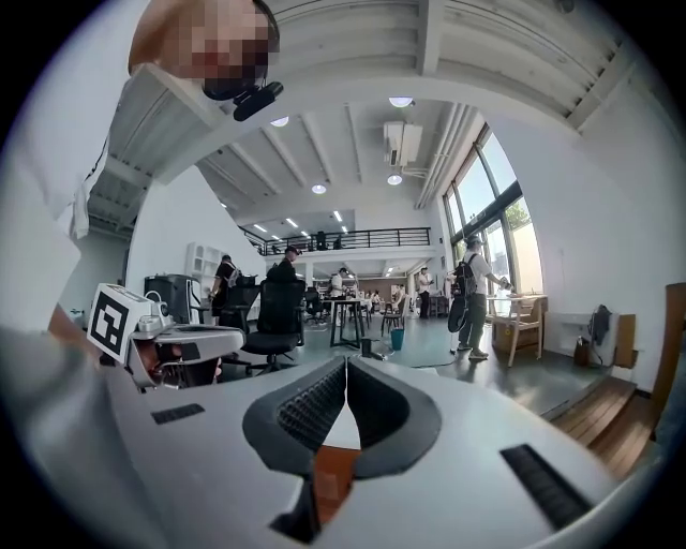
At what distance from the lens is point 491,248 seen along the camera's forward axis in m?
3.35

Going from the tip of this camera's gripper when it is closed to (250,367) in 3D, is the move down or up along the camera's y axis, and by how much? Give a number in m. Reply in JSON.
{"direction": "down", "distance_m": 0.976}

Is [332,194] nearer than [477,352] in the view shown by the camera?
No

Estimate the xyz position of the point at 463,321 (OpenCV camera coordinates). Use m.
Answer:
(1.622, 0.647, 1.900)

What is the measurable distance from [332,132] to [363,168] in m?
2.13

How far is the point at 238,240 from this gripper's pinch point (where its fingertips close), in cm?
559.0

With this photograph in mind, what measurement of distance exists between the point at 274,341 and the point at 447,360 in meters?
2.16

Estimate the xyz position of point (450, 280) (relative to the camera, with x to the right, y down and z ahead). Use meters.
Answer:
(3.567, 0.206, 4.952)

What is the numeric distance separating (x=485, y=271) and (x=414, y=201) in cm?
652.6

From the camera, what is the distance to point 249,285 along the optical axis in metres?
1.99

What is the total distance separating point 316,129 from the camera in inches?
176.11

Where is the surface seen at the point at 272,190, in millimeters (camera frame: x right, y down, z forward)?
(-3685, -4222, 7157)

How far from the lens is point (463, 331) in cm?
208.2

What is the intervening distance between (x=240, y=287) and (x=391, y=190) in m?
7.77

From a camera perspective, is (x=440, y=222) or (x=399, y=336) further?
(x=440, y=222)

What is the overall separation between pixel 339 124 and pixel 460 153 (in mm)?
4061

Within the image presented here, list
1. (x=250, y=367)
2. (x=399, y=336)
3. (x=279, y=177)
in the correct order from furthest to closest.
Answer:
1. (x=279, y=177)
2. (x=399, y=336)
3. (x=250, y=367)

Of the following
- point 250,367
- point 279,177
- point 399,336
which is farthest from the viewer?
point 279,177

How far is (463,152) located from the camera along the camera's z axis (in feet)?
11.61

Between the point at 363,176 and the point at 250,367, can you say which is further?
the point at 363,176

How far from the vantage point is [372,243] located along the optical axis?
289.45 inches

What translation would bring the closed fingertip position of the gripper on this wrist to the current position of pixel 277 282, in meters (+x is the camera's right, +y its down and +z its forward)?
(-0.841, 0.047, 1.779)

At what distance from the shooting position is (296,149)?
17.259ft

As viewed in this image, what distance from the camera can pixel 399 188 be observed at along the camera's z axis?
23.682 feet

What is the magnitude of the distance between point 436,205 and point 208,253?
8.04 metres

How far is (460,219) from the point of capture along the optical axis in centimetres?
462.0

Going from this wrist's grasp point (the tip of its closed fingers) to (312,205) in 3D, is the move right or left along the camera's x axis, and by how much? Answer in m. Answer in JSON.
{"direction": "left", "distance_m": 1.693}
